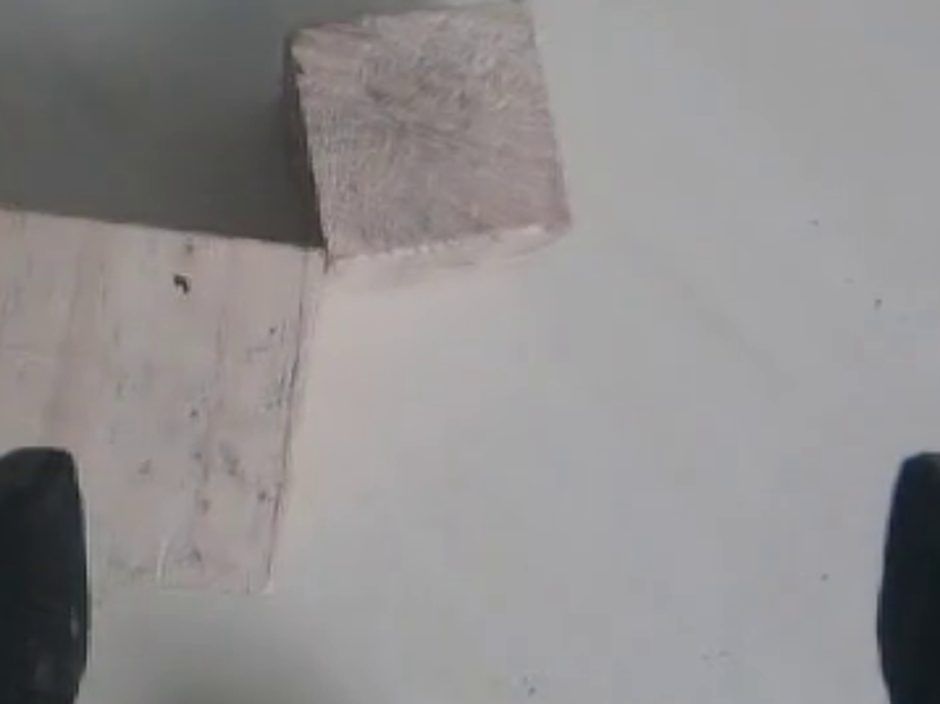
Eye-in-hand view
<question>From the wrist camera, does the wooden block at <132, 348> show up left or right of the gripper?</question>
<answer>Left.</answer>
<question>Give me the range from the camera to the wooden block at <132, 348>.</question>
<answer>Approx. 215 millimeters.</answer>
